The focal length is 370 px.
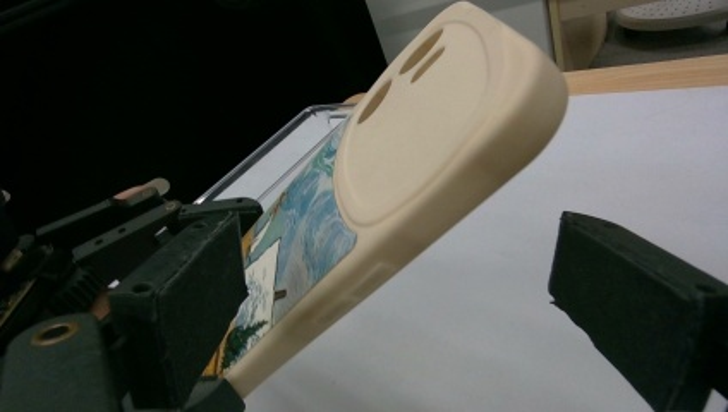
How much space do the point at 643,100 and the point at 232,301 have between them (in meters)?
0.390

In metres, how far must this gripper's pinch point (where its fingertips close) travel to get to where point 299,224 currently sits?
0.033

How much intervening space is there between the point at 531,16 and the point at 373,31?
592mm

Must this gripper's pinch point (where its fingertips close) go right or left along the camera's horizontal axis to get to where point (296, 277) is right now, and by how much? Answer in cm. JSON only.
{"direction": "left", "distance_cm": 2.8}

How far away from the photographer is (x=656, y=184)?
0.259 meters

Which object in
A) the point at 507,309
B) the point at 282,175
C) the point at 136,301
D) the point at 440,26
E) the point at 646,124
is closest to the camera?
the point at 136,301

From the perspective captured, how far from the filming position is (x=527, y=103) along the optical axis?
0.213 ft

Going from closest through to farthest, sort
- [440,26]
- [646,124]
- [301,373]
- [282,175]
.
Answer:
[440,26]
[301,373]
[646,124]
[282,175]

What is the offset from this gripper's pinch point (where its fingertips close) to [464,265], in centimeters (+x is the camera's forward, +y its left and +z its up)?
(16.2, -6.6, -3.5)

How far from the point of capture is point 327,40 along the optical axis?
4.923 ft

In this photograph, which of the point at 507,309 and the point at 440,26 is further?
the point at 507,309

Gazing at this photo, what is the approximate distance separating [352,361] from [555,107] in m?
0.226

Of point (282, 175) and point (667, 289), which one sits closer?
point (667, 289)

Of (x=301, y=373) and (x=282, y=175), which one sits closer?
(x=301, y=373)

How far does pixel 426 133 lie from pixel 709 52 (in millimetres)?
1859

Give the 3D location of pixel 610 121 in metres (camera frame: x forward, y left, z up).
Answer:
(0.329, -0.221, 0.077)

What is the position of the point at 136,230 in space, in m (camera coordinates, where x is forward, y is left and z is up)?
(0.171, 0.104, -0.011)

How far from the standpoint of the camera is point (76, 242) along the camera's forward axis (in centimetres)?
17.5

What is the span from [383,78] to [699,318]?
0.105 m

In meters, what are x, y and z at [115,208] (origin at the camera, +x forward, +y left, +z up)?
(0.181, 0.121, -0.001)

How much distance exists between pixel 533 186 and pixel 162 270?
298 mm

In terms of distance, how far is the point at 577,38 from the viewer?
145.6 centimetres

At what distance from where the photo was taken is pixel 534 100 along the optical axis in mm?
65

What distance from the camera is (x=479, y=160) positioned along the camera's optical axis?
0.069 metres

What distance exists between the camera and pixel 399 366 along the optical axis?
0.771ft

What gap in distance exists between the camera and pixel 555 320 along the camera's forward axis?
0.713 feet

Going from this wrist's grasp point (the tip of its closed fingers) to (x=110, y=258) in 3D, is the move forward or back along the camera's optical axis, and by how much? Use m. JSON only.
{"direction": "forward", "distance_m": 0.054}
